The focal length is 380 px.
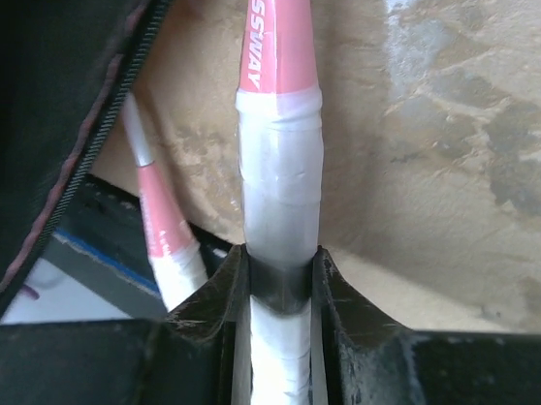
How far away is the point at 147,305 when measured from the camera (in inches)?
10.58

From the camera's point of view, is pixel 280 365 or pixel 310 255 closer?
pixel 310 255

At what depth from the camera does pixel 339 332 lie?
0.069 metres

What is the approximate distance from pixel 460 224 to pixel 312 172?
0.056 m

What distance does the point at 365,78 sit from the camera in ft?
0.400

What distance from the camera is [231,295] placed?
95 millimetres

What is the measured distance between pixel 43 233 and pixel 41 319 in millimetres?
335

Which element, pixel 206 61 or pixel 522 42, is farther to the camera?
pixel 206 61

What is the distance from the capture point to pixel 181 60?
0.521ft

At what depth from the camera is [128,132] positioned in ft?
0.572

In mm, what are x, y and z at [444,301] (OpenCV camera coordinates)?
(69, 39, 146)

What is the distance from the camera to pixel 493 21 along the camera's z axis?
9.7cm

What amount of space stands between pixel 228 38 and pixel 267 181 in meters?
0.063

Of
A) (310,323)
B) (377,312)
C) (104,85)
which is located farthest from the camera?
(310,323)

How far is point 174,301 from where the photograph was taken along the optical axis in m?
0.201

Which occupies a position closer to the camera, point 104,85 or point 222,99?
point 104,85

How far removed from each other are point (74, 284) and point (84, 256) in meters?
0.055

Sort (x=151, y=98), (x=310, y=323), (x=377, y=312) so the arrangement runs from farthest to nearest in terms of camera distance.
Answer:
(x=151, y=98) > (x=310, y=323) > (x=377, y=312)

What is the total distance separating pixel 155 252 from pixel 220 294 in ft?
0.337

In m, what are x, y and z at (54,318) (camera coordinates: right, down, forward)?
(-0.222, 0.120, 0.397)

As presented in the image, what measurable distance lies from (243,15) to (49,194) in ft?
0.314

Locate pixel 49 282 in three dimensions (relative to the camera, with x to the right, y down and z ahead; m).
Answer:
(-0.203, 0.074, 0.355)

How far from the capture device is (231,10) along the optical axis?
5.35 inches
